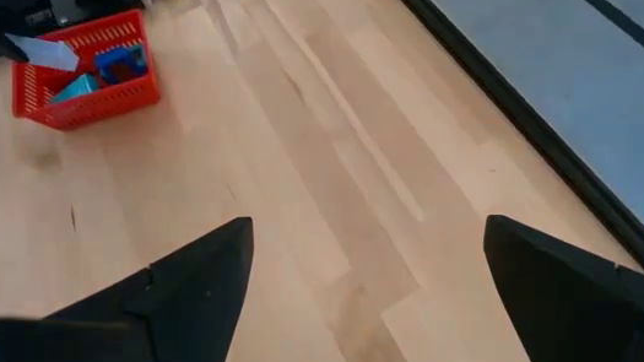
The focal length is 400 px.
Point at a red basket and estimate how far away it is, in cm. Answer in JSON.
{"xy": [91, 38], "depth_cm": 49.0}
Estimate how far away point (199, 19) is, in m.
0.552
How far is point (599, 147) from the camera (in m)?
1.361
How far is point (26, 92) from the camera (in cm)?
45.0
